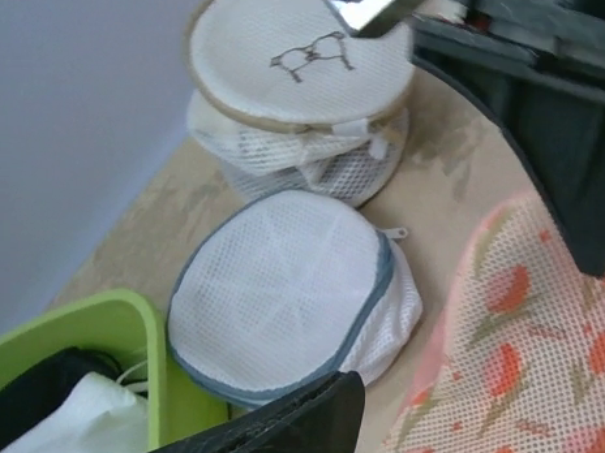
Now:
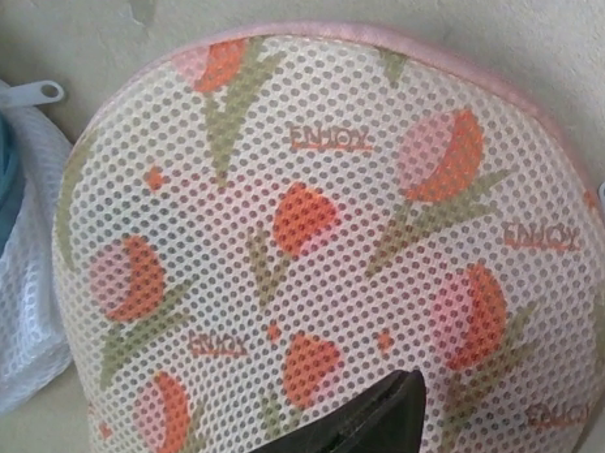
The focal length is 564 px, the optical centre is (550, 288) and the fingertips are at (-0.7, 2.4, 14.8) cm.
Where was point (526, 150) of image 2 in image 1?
out of view
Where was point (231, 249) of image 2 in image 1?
[572, 279]
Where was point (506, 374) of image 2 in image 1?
out of view
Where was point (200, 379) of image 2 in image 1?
[531, 349]
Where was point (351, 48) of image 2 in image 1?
out of view
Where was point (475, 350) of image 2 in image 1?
out of view
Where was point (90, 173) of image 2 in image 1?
[508, 228]
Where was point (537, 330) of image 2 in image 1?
out of view
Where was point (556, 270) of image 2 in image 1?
out of view
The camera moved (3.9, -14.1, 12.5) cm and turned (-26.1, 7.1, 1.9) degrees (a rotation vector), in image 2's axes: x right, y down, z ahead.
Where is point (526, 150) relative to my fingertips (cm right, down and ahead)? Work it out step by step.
Same point in image 1: out of view, so can't triangulate
Estimated depth ≈ 15.7 cm
Right of the camera = (x − centre x) × depth ÷ focal length = (526 − 550) × 15.7 ÷ 564 = -0.7 cm
Down from the camera = (y − centre y) × depth ÷ focal length = (150 − 288) × 15.7 ÷ 564 = -3.8 cm
Offset = (right, down, depth) − fingertips = (-0.7, -3.8, 15.7) − (-0.7, 2.4, 14.8) = (0.0, -6.2, 0.9) cm
Between the fingers? no
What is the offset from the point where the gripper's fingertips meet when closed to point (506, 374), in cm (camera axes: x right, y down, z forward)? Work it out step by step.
Same point in image 1: out of view, so can't triangulate
Estimated depth ≈ 15.9 cm
Right of the camera = (x − centre x) × depth ÷ focal length = (506 − 550) × 15.9 ÷ 564 = -1.2 cm
Down from the camera = (y − centre y) × depth ÷ focal length = (374 − 288) × 15.9 ÷ 564 = 2.4 cm
Offset = (right, down, depth) − fingertips = (-1.2, 2.4, 15.9) − (-0.7, 2.4, 14.8) = (-0.5, 0.0, 1.1) cm
Between the fingers? maybe
